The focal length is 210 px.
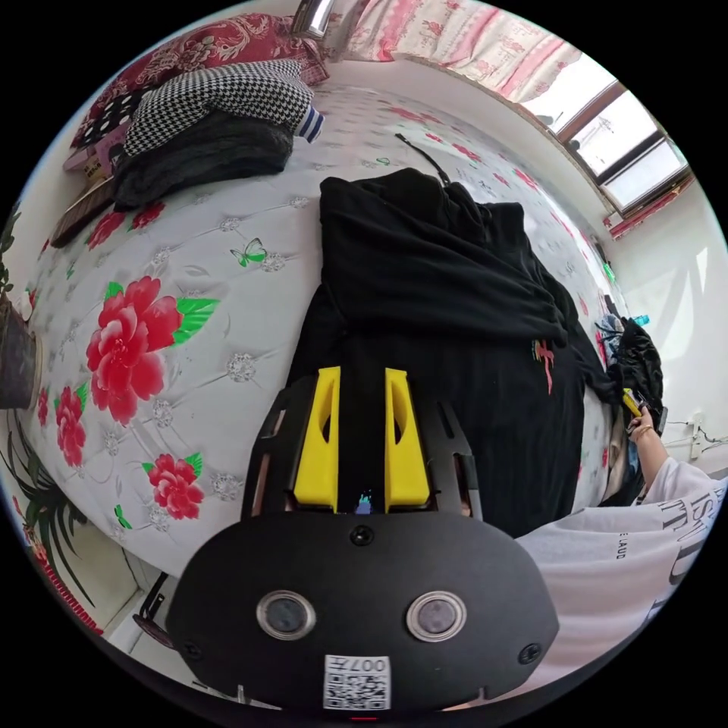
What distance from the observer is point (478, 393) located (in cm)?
28.0

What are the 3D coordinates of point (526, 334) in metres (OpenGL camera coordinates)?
(0.289, 0.068, -0.322)

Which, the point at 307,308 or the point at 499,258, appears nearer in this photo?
the point at 307,308

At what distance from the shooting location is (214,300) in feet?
0.737

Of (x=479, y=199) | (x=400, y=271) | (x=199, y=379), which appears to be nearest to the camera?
(x=199, y=379)

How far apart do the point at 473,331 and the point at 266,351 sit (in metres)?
0.284

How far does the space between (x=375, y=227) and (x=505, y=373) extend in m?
0.298

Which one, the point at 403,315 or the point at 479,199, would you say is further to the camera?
the point at 479,199

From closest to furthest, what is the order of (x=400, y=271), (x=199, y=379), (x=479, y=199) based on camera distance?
1. (x=199, y=379)
2. (x=400, y=271)
3. (x=479, y=199)

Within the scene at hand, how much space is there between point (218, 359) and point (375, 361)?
189 mm

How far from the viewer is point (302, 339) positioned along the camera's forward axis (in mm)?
240

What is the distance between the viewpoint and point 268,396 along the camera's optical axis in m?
0.225

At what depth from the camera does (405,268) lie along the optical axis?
0.275m

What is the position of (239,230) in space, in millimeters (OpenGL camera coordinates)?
(-198, 216, -250)

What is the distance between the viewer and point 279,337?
24.1 centimetres

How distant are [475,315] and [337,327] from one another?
21.1cm

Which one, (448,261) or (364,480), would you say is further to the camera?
(448,261)

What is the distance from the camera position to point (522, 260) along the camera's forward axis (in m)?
0.360

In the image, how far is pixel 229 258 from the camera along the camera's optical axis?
0.785 ft

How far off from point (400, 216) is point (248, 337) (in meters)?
0.290

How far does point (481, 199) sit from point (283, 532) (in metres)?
0.787

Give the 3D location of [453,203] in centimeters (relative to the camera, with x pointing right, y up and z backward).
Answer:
(16.1, 31.4, -30.7)

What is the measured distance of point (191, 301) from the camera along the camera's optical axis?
0.705ft
